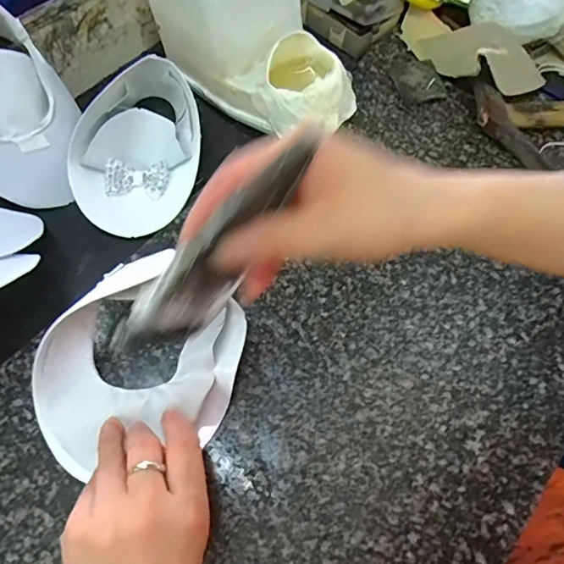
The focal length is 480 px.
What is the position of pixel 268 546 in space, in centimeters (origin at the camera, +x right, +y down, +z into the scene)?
(-0.8, 16.9, 30.6)

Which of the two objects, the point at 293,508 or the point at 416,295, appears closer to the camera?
the point at 293,508

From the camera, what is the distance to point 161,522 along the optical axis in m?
0.246

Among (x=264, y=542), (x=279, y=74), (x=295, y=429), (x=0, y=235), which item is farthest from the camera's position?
(x=279, y=74)

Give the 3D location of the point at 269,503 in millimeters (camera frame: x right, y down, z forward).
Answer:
(-8, 146, 317)

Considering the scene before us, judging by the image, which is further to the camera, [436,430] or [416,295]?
[416,295]

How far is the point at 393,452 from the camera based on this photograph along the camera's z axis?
1.098 feet

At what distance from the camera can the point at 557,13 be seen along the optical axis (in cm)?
47.5

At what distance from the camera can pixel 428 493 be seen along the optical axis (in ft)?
1.059

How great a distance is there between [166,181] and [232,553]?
308 mm

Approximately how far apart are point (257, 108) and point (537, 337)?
31.1 cm

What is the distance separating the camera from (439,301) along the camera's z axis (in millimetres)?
389

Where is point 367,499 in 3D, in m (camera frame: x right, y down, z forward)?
(0.057, 0.145, 0.321)

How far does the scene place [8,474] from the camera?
12.67 inches

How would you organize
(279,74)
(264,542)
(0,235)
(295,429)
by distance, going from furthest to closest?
(279,74) > (0,235) > (295,429) > (264,542)

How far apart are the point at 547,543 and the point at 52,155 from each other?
52.3 cm

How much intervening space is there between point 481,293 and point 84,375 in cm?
31.1

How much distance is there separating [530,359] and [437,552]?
15.7 cm

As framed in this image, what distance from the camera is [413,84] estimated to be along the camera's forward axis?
48.5 centimetres

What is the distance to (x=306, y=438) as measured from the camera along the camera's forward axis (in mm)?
338

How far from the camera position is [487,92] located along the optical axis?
461mm

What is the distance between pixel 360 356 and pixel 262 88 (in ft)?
0.841

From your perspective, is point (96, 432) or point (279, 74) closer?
point (96, 432)
